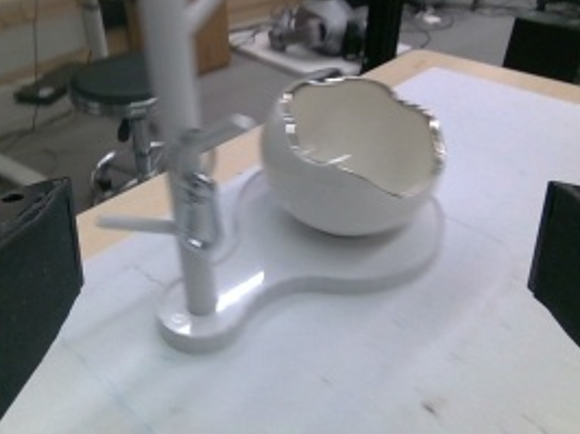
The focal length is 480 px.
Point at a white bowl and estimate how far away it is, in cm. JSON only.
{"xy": [352, 142], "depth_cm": 39.6}
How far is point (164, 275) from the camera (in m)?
0.35
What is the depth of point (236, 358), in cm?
28.9
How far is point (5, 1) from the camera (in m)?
1.14
